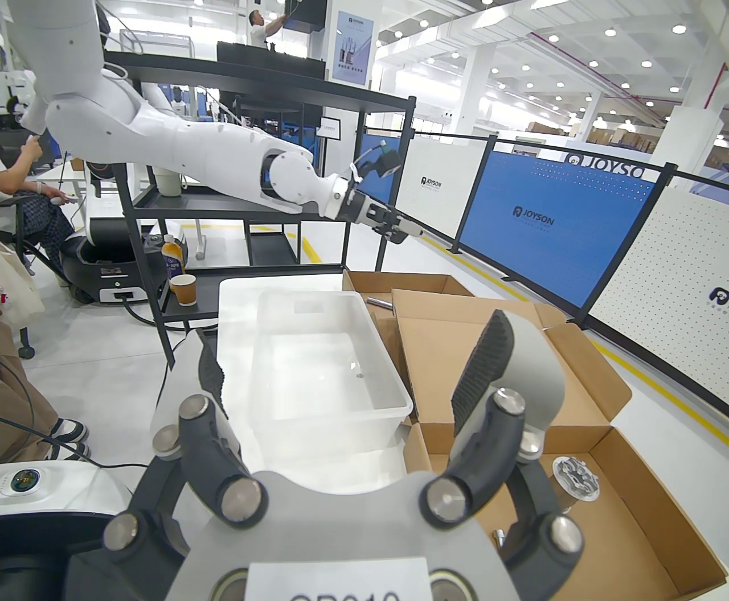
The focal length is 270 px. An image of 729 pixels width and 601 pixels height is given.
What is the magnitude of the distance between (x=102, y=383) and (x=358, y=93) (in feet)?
4.974

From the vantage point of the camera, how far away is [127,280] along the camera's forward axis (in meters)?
1.550

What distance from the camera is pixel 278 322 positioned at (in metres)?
0.558

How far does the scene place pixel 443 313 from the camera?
0.526 m

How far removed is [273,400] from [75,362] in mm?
1396

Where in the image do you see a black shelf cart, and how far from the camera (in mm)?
(188,200), 944 mm

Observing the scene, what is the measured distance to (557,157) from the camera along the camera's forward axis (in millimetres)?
1982

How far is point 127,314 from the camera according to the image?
153.8 centimetres

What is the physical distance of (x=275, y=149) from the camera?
0.430m

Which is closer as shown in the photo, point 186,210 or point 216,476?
point 216,476

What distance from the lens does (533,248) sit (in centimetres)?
220.3

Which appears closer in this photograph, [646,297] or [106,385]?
[106,385]

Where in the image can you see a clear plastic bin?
(330, 353)

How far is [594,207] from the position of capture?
173.9cm

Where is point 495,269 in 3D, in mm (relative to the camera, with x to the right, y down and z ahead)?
(1404, -227, 2731)

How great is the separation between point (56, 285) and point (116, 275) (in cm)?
55.5

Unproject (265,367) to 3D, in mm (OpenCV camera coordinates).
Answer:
(-156, 129, 467)

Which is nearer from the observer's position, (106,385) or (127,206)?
(127,206)

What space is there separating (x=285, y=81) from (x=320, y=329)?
673 mm
